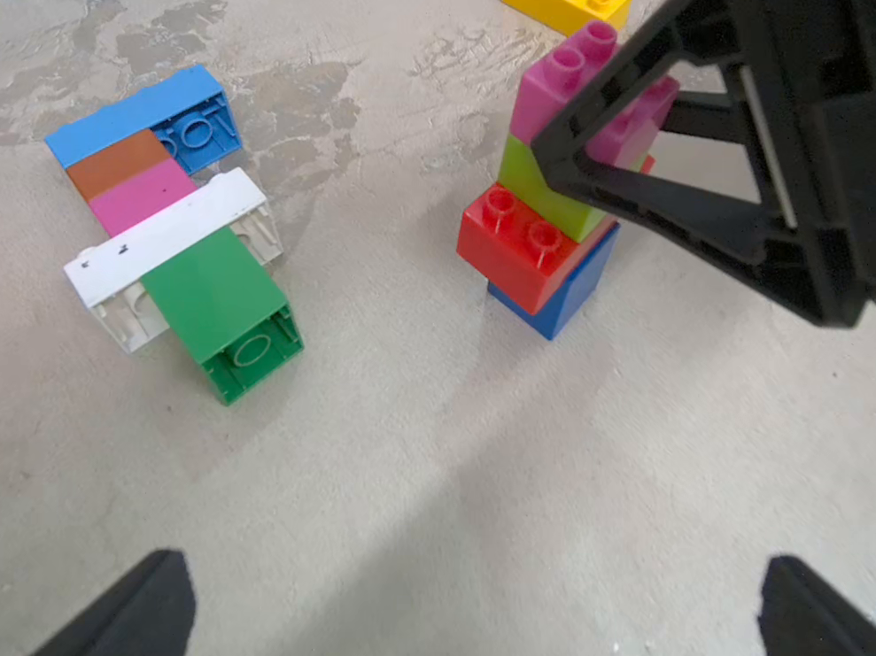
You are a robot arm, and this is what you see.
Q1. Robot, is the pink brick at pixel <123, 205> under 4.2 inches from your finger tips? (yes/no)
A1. no

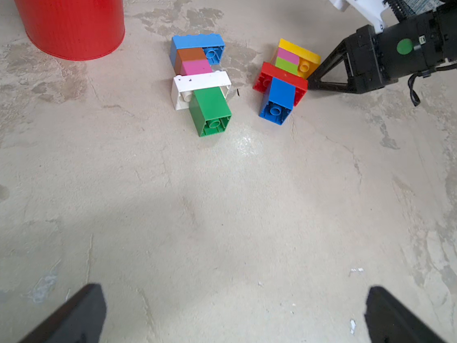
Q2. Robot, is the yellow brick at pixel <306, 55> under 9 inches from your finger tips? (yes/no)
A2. no

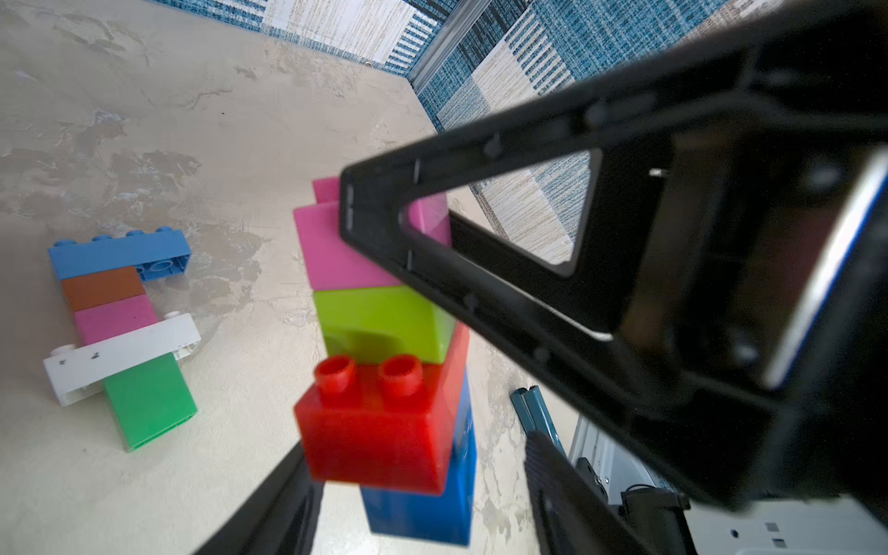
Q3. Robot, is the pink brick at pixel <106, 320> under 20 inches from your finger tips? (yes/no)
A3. yes

